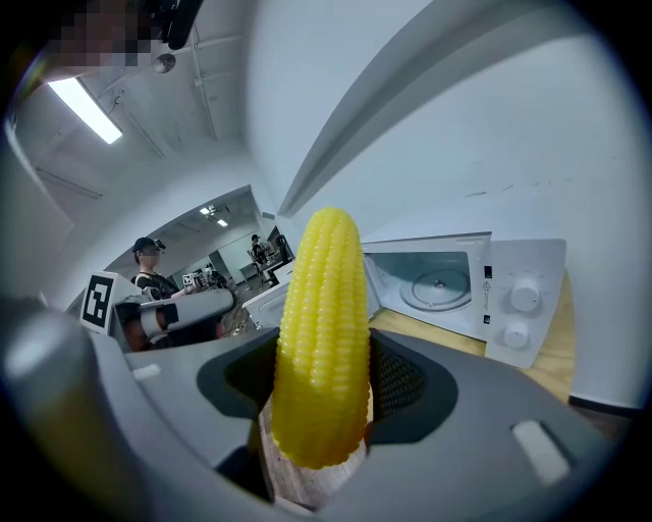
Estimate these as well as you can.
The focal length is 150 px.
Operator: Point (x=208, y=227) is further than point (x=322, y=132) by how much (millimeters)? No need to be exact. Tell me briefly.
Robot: Point (x=208, y=227) sits 3596 mm further back.
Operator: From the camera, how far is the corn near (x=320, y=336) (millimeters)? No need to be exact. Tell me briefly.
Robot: It's about 74 mm away.
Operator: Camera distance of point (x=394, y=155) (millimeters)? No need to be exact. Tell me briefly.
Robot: About 553 mm.
